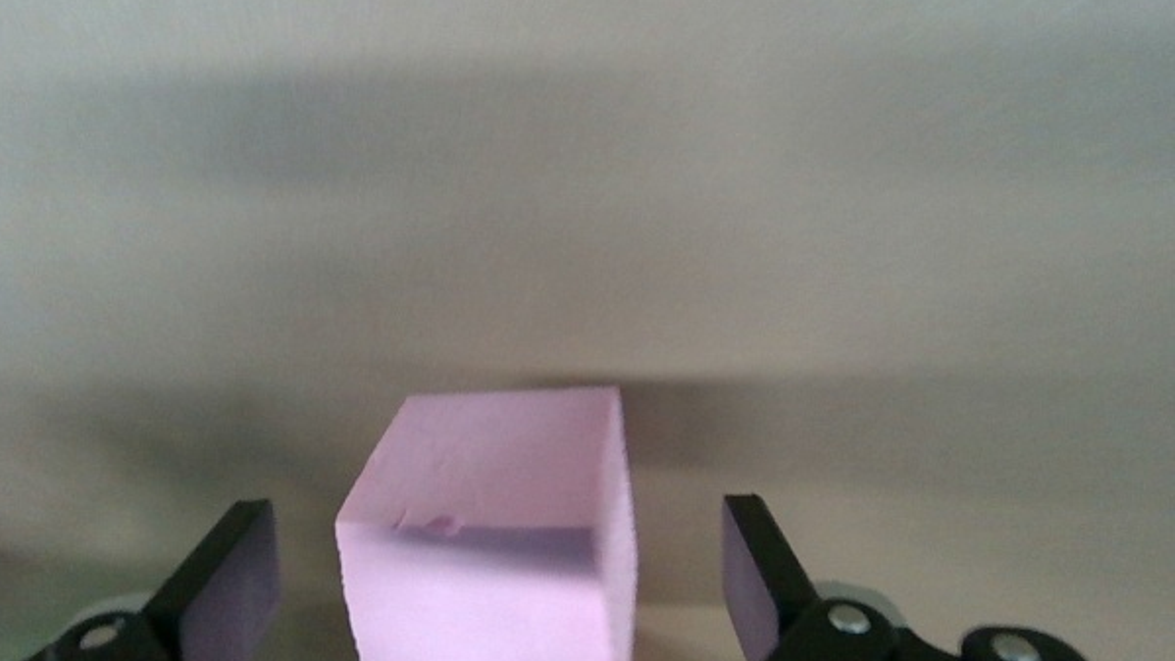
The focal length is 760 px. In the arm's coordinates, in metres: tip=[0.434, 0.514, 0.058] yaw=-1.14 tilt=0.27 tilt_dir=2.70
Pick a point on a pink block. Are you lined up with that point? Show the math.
Pink block: at (483, 526)
Spot straight below the gripper: (502, 506)
Error right in the image: about -0.002 m
Error up in the image: about 0.002 m
Image right, in the arm's axes = (cos(yaw), sin(yaw)) = (cos(-1.14), sin(-1.14)) = (0.418, -0.909)
Image up, in the arm's axes = (-sin(yaw), cos(yaw)) = (0.909, 0.418)
Move = error right * image right + error up * image up = -0.002 * (0.418, -0.909) + 0.002 * (0.909, 0.418) = (0.001, 0.003) m
Goal = tip + move = (0.434, 0.514) + (0.001, 0.003) = (0.435, 0.517) m
Distance to move = sqrt(0.001^2 + 0.003^2) = 0.003 m
Lined up (within 0.02 m)? 0.003 < 0.02, so yes
